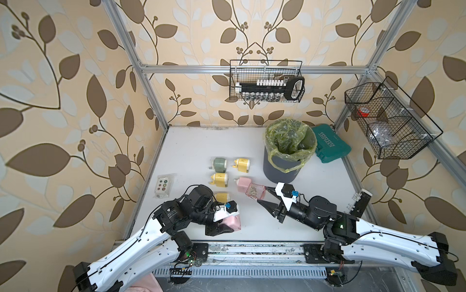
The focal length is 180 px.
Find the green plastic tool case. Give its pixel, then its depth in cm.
(331, 146), 105.4 cm
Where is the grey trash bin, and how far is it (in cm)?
(274, 175), 98.7 cm
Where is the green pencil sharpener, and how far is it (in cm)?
(220, 164), 96.3 cm
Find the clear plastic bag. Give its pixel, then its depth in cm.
(382, 132), 74.0 cm
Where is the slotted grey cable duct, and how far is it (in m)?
(240, 273), 0.713 m
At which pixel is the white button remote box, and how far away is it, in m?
(163, 183), 0.929 m
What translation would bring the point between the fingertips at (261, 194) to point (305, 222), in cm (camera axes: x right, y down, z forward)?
12.6, 5.9, -8.6
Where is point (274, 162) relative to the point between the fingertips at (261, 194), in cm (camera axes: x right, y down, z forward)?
8.1, -9.7, 16.4
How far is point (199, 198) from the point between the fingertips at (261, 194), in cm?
21.7
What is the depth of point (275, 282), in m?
0.696
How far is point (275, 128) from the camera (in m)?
0.864
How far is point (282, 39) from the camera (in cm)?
83.3
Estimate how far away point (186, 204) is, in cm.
55.2
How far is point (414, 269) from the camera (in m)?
0.496
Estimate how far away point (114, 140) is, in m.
0.782
